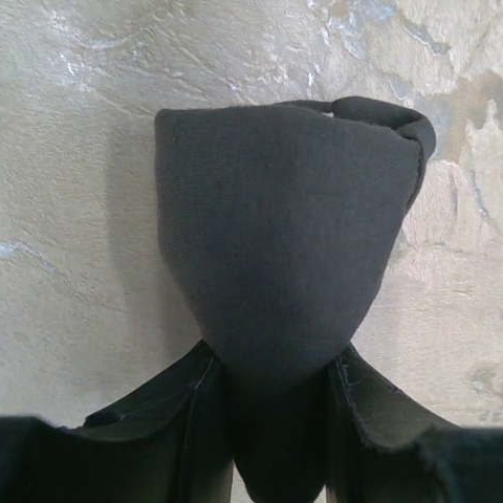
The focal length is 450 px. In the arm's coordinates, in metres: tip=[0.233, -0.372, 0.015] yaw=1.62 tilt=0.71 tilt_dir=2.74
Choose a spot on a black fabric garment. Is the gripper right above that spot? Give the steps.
Black fabric garment: at (290, 177)
Spot straight below the gripper: (272, 317)
Offset right in the image ~ -0.012 m (measured parallel to the ground, though from here the point appears right of the landing spot)
Offset up in the image ~ 0.052 m
Image right, in the arm's axes = (cos(yaw), sin(yaw)) = (cos(1.62), sin(1.62)) = (-0.049, 0.999)
Image up, in the arm's axes = (-sin(yaw), cos(yaw)) = (-0.999, -0.049)
Move = offset right * image right + offset up * image up = -0.012 * (-0.049, 0.999) + 0.052 * (-0.999, -0.049) = (-0.051, -0.015) m
Target = tip + move = (0.233, -0.372) + (-0.051, -0.015) = (0.182, -0.387) m
Length of the move = sqrt((-0.051)**2 + (-0.015)**2) = 0.053 m
Lined up (within 0.02 m)? 0.053 >= 0.02, so no
